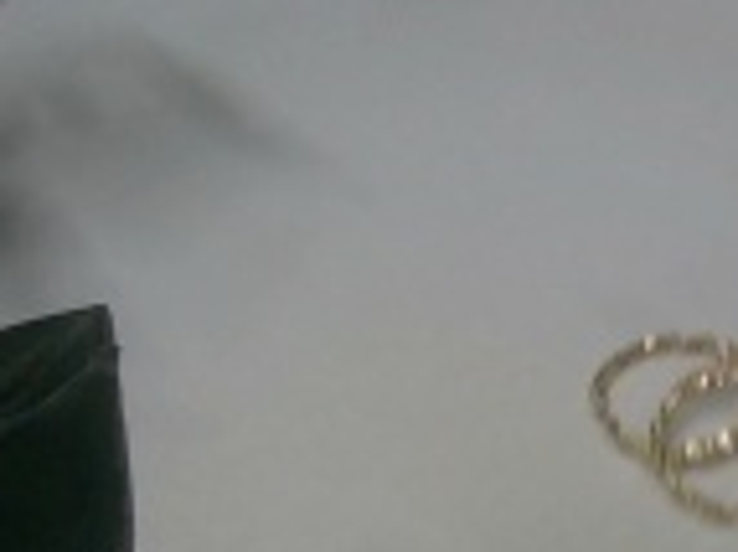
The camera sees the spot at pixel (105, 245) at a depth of 0.362 meters.
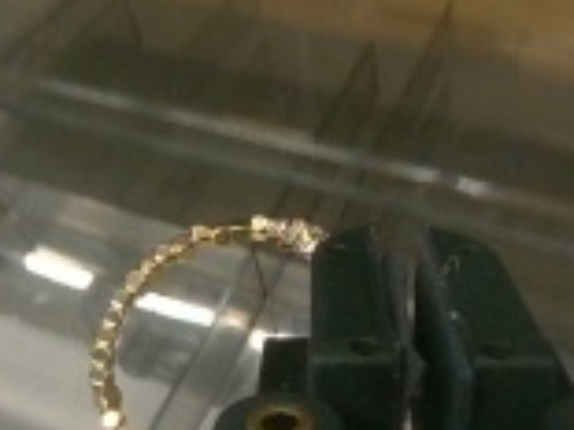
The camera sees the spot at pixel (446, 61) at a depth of 0.257 meters.
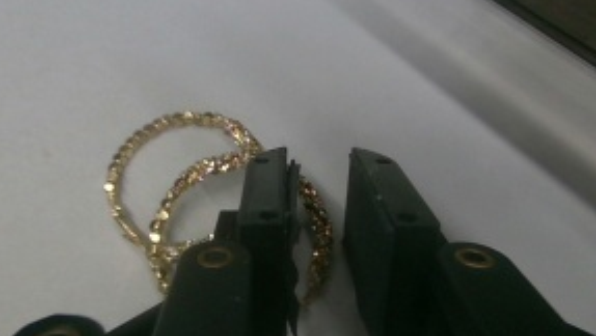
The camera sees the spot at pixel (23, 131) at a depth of 0.127 meters.
